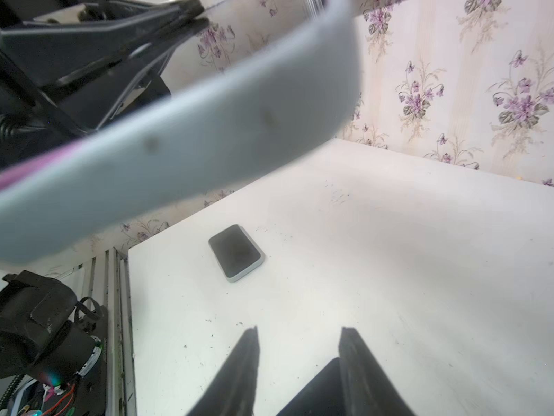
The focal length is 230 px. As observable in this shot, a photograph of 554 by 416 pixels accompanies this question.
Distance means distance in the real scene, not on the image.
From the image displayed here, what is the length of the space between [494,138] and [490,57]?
15.0 cm

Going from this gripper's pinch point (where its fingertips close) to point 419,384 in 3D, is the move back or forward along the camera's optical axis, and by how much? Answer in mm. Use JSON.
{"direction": "forward", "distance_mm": 138}

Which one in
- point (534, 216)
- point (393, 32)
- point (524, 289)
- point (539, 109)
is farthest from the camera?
point (393, 32)

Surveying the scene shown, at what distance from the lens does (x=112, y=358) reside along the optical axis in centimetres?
37.4

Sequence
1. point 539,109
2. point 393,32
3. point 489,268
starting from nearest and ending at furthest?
point 489,268
point 539,109
point 393,32

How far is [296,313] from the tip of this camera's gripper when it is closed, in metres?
0.262

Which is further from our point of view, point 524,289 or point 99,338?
point 99,338

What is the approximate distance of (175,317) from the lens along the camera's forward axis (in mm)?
400

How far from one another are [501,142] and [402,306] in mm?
415

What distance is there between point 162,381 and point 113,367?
9.4 centimetres

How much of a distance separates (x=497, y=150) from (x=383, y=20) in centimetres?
40.3

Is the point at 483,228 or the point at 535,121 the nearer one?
the point at 483,228

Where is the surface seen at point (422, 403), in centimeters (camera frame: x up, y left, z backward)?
(-18.1, -14.5, -22.1)

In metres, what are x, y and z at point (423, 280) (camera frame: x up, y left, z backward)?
(-0.097, -0.210, -0.316)

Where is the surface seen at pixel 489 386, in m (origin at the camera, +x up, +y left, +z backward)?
(-0.164, -0.209, -0.214)

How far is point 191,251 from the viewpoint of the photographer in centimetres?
52.9

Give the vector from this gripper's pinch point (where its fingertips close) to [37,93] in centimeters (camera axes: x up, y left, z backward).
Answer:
(10.0, 11.9, -2.5)

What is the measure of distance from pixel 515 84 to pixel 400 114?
23.9 centimetres

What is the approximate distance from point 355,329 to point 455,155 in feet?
1.568

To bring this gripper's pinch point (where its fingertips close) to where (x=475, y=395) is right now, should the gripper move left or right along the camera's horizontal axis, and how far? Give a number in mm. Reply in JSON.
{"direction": "right", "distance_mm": 186}

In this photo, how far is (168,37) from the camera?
108mm

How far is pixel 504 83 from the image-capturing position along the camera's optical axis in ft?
1.355

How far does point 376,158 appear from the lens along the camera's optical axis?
0.625 meters

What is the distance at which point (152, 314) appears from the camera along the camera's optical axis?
420mm

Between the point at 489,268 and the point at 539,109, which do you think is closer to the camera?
the point at 489,268

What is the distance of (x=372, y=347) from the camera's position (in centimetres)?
27.3

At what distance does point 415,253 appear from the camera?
35.6 cm
